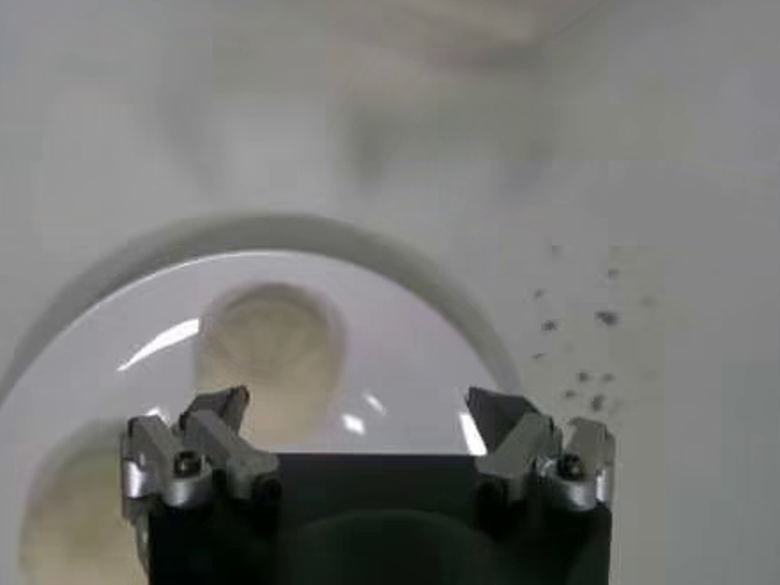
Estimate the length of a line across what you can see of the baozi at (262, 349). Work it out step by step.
Real size ≈ 8.8 cm
Endpoints: (216, 305), (325, 409)
Size in the image = √((325 - 216)² + (409 - 305)²) = 151 px
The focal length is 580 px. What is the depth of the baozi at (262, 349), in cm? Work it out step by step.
Depth = focal length × real size / size in the image = 580 × 8.8 / 151 = 33.8 cm
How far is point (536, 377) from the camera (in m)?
0.36
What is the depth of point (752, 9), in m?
0.39
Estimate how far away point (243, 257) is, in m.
0.33
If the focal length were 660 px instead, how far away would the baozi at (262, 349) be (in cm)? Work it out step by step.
Depth = focal length × real size / size in the image = 660 × 8.8 / 151 = 38.5 cm
